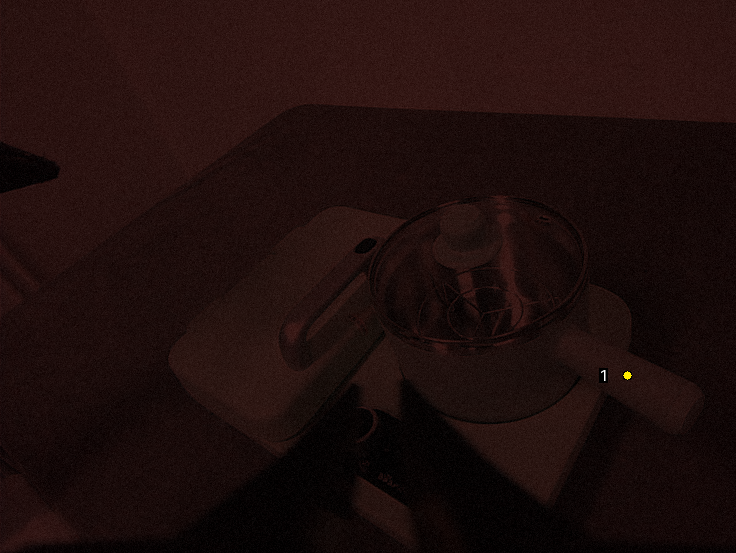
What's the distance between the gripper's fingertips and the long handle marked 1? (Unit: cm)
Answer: Close to 23.6 centimeters.
